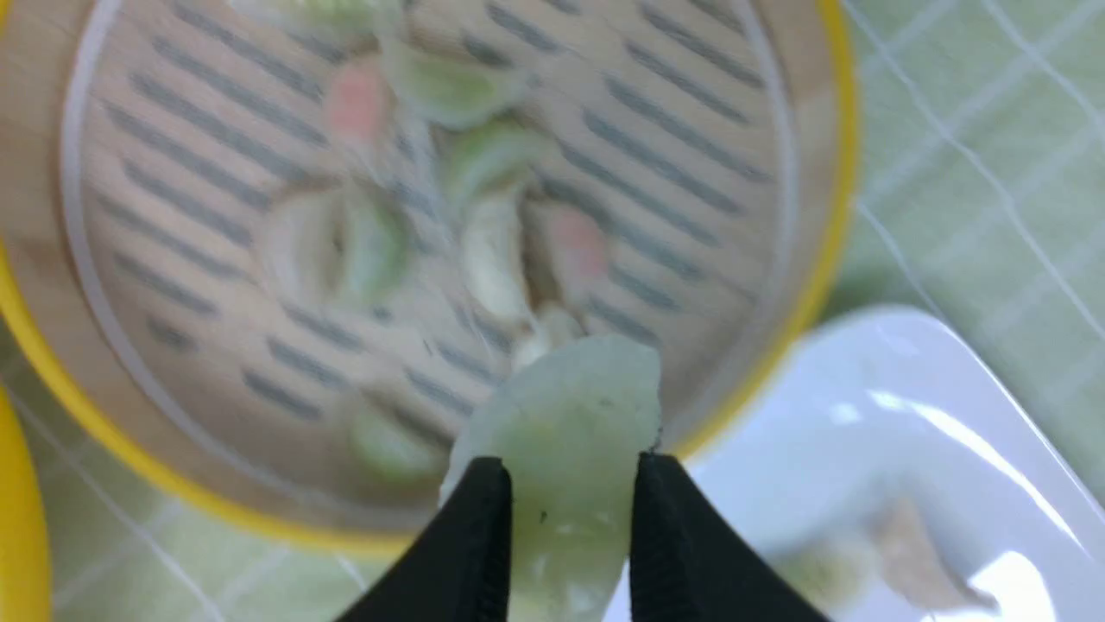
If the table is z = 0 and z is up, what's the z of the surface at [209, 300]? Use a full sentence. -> Relative to the table, the height of the surface at [209, 300] is 3.0 centimeters.
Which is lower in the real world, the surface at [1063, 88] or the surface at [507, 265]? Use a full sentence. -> Of the surface at [1063, 88] and the surface at [507, 265], the surface at [1063, 88] is lower.
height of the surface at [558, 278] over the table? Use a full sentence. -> The surface at [558, 278] is 4.9 centimeters above the table.
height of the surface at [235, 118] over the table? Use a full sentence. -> The surface at [235, 118] is 3.2 centimeters above the table.
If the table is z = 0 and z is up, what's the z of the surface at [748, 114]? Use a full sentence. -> The surface at [748, 114] is 3.1 centimeters above the table.
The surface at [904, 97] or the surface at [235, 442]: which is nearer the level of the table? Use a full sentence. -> Of the surface at [904, 97] and the surface at [235, 442], the surface at [904, 97] is lower.
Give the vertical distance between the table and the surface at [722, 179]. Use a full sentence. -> Relative to the table, the height of the surface at [722, 179] is 2.8 centimeters.
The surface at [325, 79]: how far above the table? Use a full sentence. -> Measured up from the table, the surface at [325, 79] is at 3.5 centimeters.
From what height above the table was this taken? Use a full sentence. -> The lens's height over the table is 29.5 centimeters.
